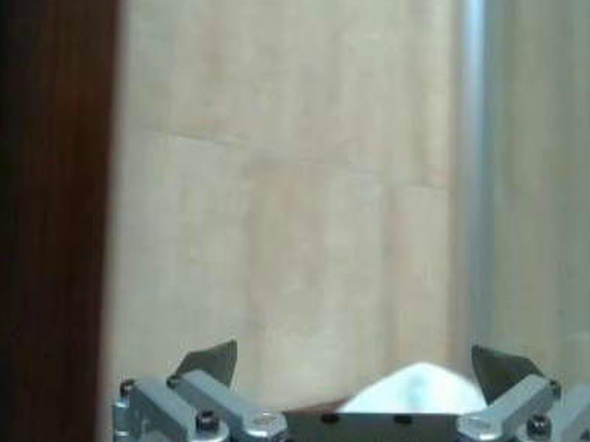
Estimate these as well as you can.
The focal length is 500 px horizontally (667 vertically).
- quick q: the spot at <120, 348> farther from cam than the spot at <446, 154>?
= No
- How long would a straight line from the spot at <446, 154> to the spot at <377, 8> be in cm?
= 20.1
- how far between the spot at <72, 117> and the spot at <282, 149>
(in cm)
= 22.5
